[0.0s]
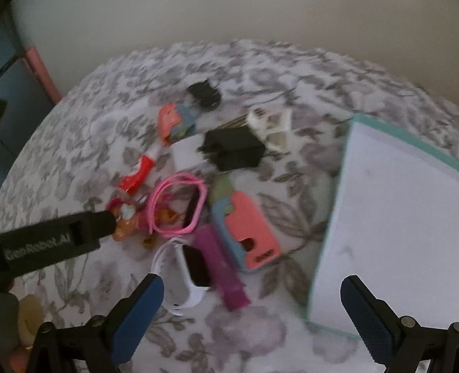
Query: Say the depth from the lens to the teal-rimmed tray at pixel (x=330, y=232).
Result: about 14.9 cm
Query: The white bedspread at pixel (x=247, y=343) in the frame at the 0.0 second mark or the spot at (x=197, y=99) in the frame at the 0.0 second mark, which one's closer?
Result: the white bedspread at pixel (x=247, y=343) in the frame at the 0.0 second mark
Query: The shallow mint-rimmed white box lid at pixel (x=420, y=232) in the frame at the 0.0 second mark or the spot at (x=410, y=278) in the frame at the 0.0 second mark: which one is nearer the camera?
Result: the spot at (x=410, y=278) in the frame at the 0.0 second mark
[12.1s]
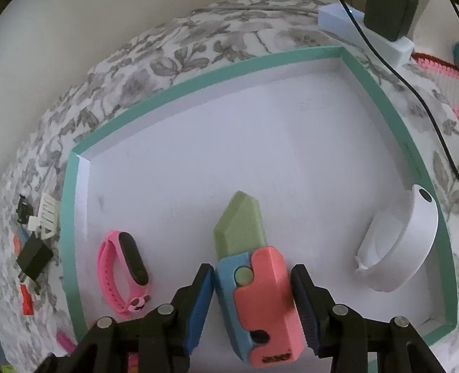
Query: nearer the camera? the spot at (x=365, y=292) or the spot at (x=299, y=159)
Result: the spot at (x=365, y=292)
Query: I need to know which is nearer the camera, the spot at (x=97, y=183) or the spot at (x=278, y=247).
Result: the spot at (x=278, y=247)
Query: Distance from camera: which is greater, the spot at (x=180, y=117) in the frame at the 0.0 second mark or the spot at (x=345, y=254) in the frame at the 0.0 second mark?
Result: the spot at (x=180, y=117) in the frame at the 0.0 second mark
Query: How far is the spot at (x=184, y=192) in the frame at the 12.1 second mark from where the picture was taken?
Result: about 16.0 cm
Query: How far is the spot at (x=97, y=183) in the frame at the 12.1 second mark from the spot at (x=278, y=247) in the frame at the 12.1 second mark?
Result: about 18.9 cm
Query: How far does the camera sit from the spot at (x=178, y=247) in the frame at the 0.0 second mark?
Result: about 16.2 cm
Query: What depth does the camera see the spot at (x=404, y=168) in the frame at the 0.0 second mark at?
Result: about 19.5 cm
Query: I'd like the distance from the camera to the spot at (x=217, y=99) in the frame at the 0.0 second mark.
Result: about 27.5 cm
